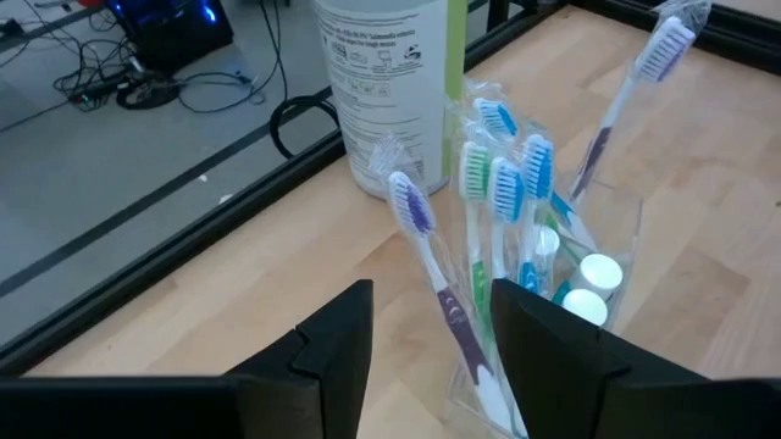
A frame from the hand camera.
Q1. Tell me how far the end effector's fingertips are from the toothbrush located at (410,206). Give it in millimeters. Just the number.
A1. 67

Q2. Must the jaws be moved left so they line up with the white cap located at (583,304)? (Y/N)
A2. N.

Q3. Give the along-axis distance from the fingertip plane to the white cap located at (583,304). Give it in millimeters. Just the number.
A3. 84

Q4. I want to point straight at the white cap located at (583,304). In my camera view, up or down?
A4. down

